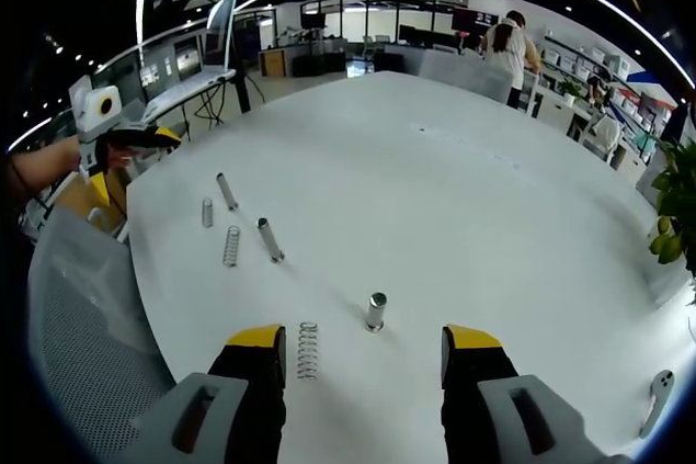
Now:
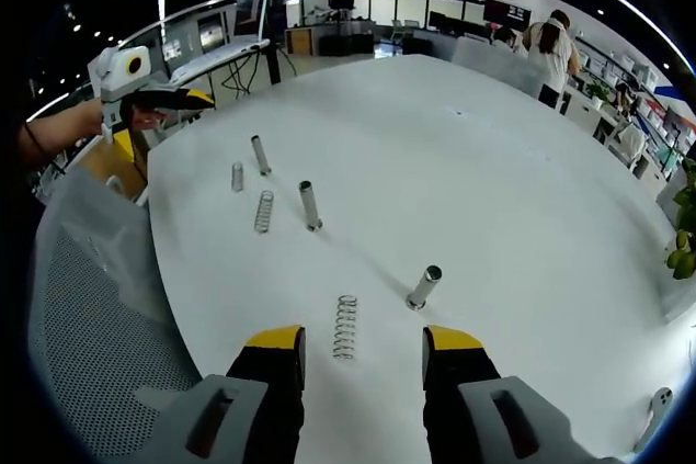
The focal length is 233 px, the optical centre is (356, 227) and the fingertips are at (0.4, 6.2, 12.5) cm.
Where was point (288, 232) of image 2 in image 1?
[254, 264]
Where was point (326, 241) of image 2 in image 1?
[289, 272]
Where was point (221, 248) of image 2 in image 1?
[195, 282]
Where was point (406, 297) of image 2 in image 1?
[364, 321]
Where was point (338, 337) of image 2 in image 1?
[301, 360]
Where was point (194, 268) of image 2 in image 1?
[173, 301]
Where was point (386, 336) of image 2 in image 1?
[346, 357]
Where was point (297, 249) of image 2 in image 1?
[263, 281]
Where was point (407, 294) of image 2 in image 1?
[364, 318]
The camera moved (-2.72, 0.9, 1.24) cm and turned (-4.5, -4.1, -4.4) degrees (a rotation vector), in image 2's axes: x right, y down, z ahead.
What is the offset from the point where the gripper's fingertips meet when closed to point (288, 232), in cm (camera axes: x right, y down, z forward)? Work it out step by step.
In image 1: (254, 264)
Lens distortion: too large to triangulate
Depth ~ 23.4 cm
Right of the camera ~ -7.0 cm
Down from the camera ~ 0.4 cm
Offset = (right, down, depth) - fingertips = (-7.0, 0.4, 23.4) - (0.4, 6.2, 12.5) = (-7.4, -5.8, 10.9) cm
Between the fingers? no
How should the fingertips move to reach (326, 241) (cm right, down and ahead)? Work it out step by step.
In image 1: (289, 272)
Lens distortion: too large to triangulate
Depth ~ 22.6 cm
Right of the camera = (x - centre x) * depth / focal length = (326 - 356) * 22.6 / 233 = -2.9 cm
Down from the camera = (y - centre y) * depth / focal length = (241 - 227) * 22.6 / 233 = 1.4 cm
Offset = (right, down, depth) - fingertips = (-2.9, 1.4, 22.6) - (0.4, 6.2, 12.5) = (-3.3, -4.8, 10.1) cm
Between the fingers? no
